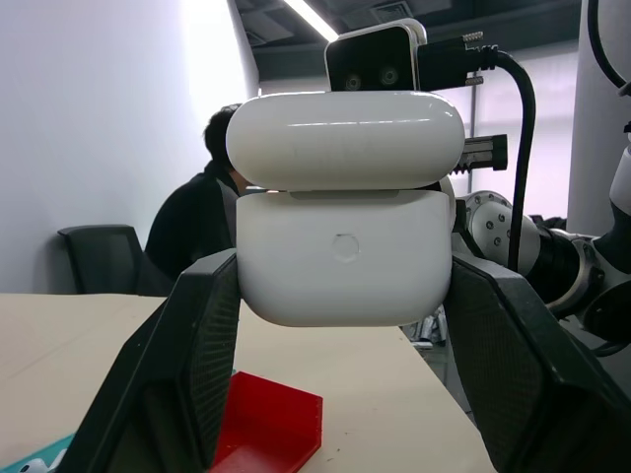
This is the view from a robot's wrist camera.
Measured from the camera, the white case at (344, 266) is 8.6 cm away.
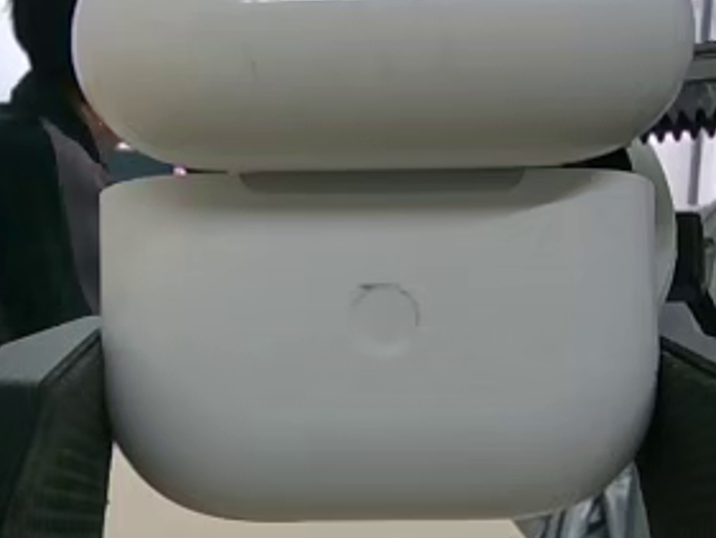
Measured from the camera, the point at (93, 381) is 8.8 cm away.
